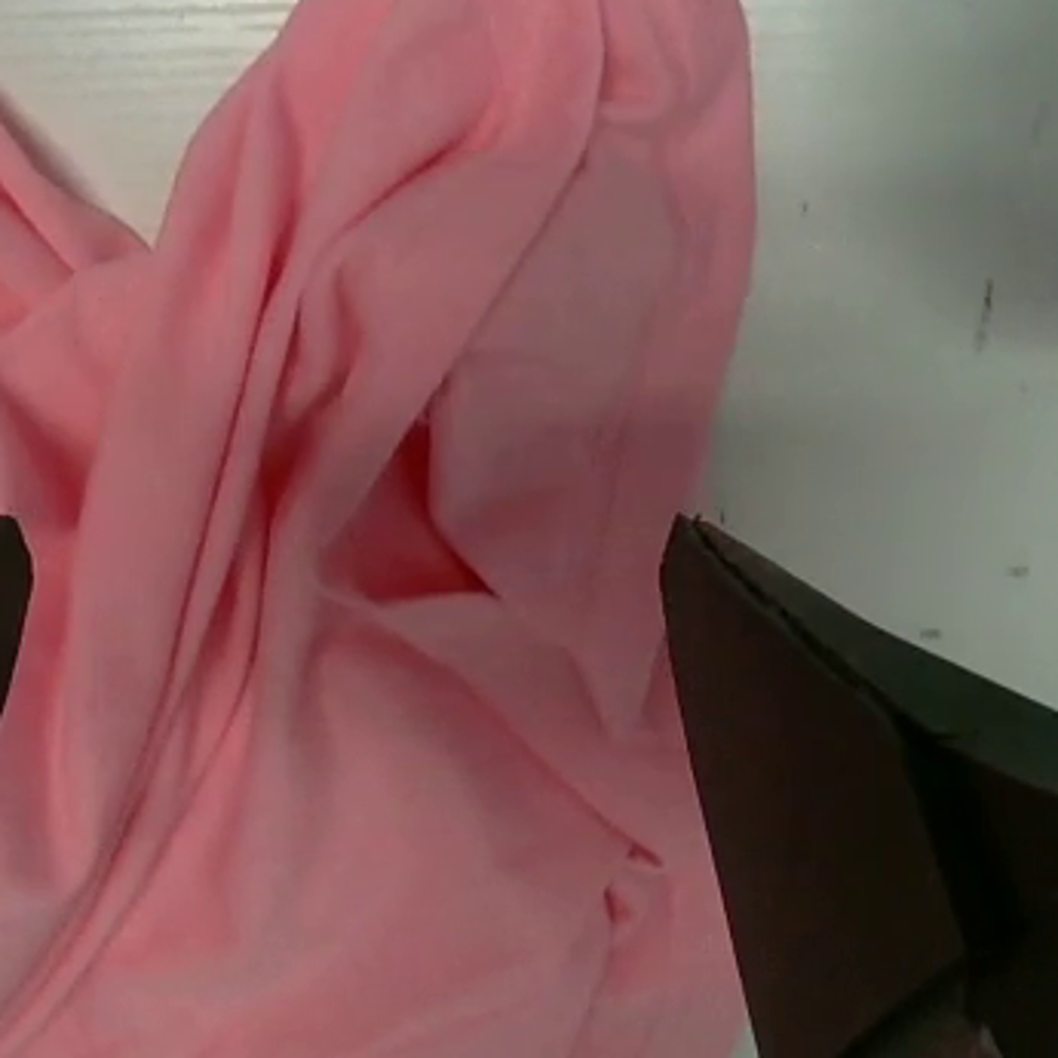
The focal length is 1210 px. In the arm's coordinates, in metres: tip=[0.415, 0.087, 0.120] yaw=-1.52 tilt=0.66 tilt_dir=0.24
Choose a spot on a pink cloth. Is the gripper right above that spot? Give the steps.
Pink cloth: at (341, 847)
Where the gripper would land: (430, 385)
Error right in the picture ~ -0.022 m
Error up in the picture ~ -0.118 m
Picture right, in the arm's axes = (cos(yaw), sin(yaw)) = (cos(-1.52), sin(-1.52)) = (0.051, -0.999)
Picture up, in the arm's axes = (-sin(yaw), cos(yaw)) = (0.999, 0.051)
Move = error right * picture right + error up * picture up = -0.022 * (0.051, -0.999) + (-0.118) * (0.999, 0.051) = (-0.119, 0.016) m
Goal = tip + move = (0.415, 0.087) + (-0.119, 0.016) = (0.296, 0.103) m
Length of the move = sqrt((-0.119)**2 + 0.016**2) = 0.120 m
Lined up (within 0.02 m)? 0.120 >= 0.02, so no
